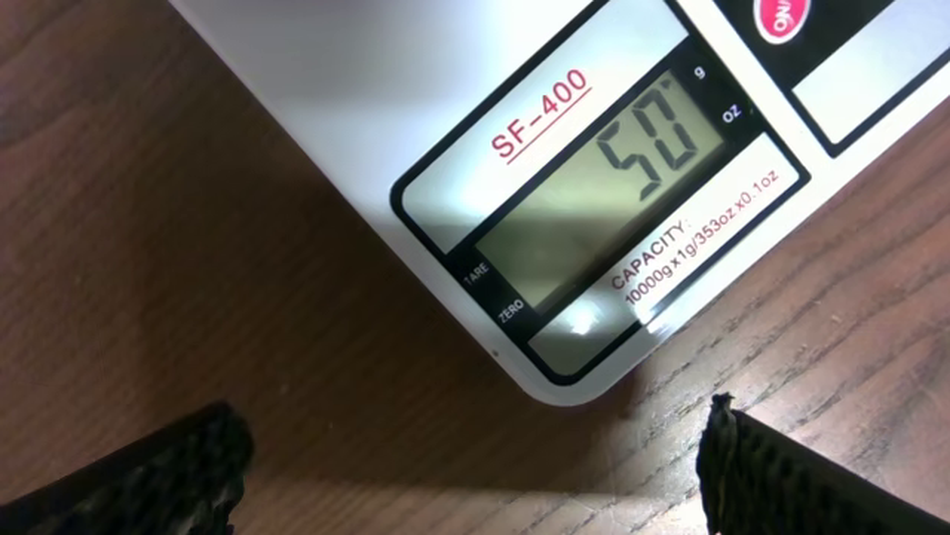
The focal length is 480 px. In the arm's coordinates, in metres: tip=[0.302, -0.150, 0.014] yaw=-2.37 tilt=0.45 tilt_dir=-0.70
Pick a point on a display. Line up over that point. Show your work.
Display: at (588, 207)
Spot straight below the gripper: (479, 403)
Offset right in the picture ≈ 0.022 m
Offset up in the picture ≈ 0.047 m
Picture right, in the arm's axes = (cos(yaw), sin(yaw)) = (cos(-2.37), sin(-2.37)) = (-0.717, -0.697)
Picture up, in the arm's axes = (-sin(yaw), cos(yaw)) = (0.697, -0.717)
Move = offset right · picture right + offset up · picture up = 0.022 · (-0.717, -0.697) + 0.047 · (0.697, -0.717) = (0.017, -0.049) m
Goal = tip + move = (0.302, -0.150) + (0.017, -0.049) = (0.319, -0.199) m
Length of the move = √(0.017² + (-0.049)²) = 0.052 m
Lined up to begin with (within 0.02 m)? 0.052 ≥ 0.02, so no
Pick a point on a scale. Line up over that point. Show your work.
Scale: at (582, 149)
Spot straight below the gripper: (479, 403)
Offset right in the picture ≈ 0.020 m
Offset up in the picture ≈ 0.058 m
Picture right, in the arm's axes = (cos(yaw), sin(yaw)) = (cos(-2.37), sin(-2.37)) = (-0.717, -0.697)
Picture up, in the arm's axes = (-sin(yaw), cos(yaw)) = (0.697, -0.717)
Move = offset right · picture right + offset up · picture up = 0.020 · (-0.717, -0.697) + 0.058 · (0.697, -0.717) = (0.026, -0.056) m
Goal = tip + move = (0.302, -0.150) + (0.026, -0.056) = (0.328, -0.206) m
Length of the move = √(0.026² + (-0.056)²) = 0.062 m
Lined up to begin with (within 0.02 m)? 0.062 ≥ 0.02, so no
